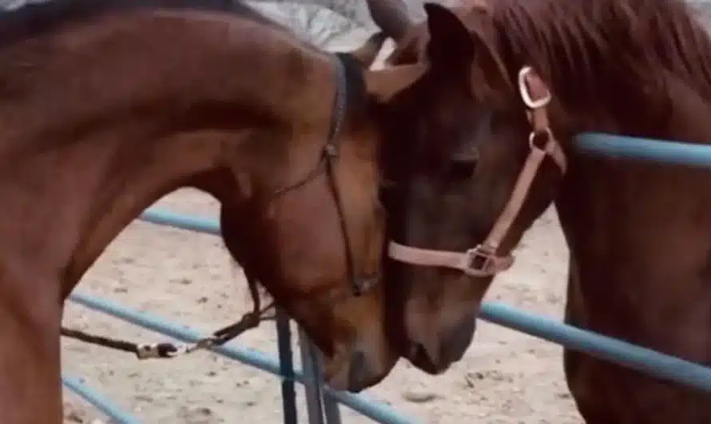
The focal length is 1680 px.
How wide does the hand have to open to take the lead rope? Report lengths in metres.
Answer:
0.02 m
the metal halter buckle at (527, 93) broader than 0.09 m
Write 1 for yes and 0 for no.
Answer:
0
Actual length of the metal halter buckle at (527, 93), please. Report lengths in metres.
Answer:
0.07 m
